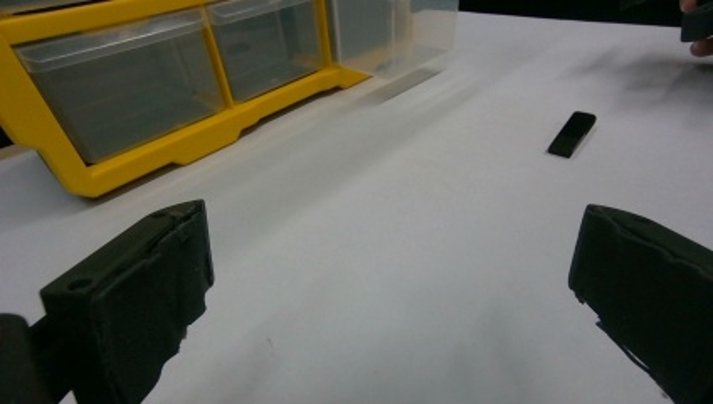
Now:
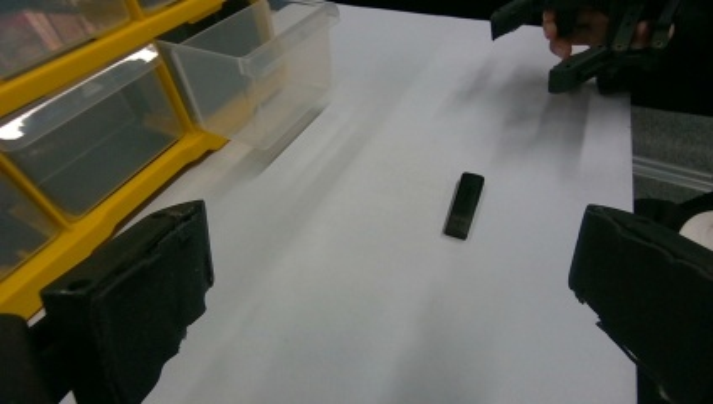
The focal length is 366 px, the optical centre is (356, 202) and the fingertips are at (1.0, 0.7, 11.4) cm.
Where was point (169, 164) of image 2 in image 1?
[307, 84]
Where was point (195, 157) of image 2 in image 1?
[328, 88]
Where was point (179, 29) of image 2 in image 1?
out of view
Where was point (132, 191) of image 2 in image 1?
[276, 95]
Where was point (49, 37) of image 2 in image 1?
out of view
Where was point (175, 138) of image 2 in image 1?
[315, 69]
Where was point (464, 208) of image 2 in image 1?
[571, 132]
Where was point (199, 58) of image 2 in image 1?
out of view
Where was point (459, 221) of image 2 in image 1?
[565, 140]
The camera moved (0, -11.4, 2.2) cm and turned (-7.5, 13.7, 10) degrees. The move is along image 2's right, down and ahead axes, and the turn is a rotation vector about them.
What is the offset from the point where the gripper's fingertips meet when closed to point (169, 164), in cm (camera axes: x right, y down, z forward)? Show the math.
In image 1: (307, 84)
Lens distortion: small
Corrected for the turn = (307, 84) rotated by (7.5, -13.7, -10) degrees = (180, 38)
Disparity in y = 38 - 164 = -126 px
Pixels from centre = 38 - 202 = -164 px
Depth = (focal length * move down - pixels from centre * move ahead) / disparity = (366 * (-11.4) - (-164) * 2.2) / (-126) = (-4172.4 - (-360.8)) / (-126) = -3811.6 / (-126) = 30.3 cm
Right of the camera: about -15.7 cm
Down from the camera: about -3.2 cm
Offset = (right, down, depth) - fingertips = (-15.7, -3.2, 30.3) - (1.0, 0.7, 11.4) = (-16.7, -3.9, 18.9) cm
If I closed now, would that point be between the fingertips? no
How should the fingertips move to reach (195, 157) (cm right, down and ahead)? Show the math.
In image 1: (328, 88)
Lens distortion: small
Corrected for the turn = (328, 88) rotated by (7.5, -13.7, -10) degrees = (206, 40)
Disparity in y = 40 - 157 = -117 px
Pixels from centre = 40 - 202 = -162 px
Depth = (focal length * move down - pixels from centre * move ahead) / disparity = (366 * (-11.4) - (-162) * 2.2) / (-117) = (-4172.4 - (-356.4)) / (-117) = -3816 / (-117) = 32.6 cm
Right of the camera = (x - centre x) * depth / focal length = (195 - 356) * 32.6 / 366 = -14.3 cm
Down from the camera = (y - centre y) * depth / focal length = (157 - 202) * 32.6 / 366 = -4.0 cm
Offset = (right, down, depth) - fingertips = (-14.3, -4.0, 32.6) - (1.0, 0.7, 11.4) = (-15.3, -4.7, 21.2) cm
If I closed now, would that point be between the fingertips? no
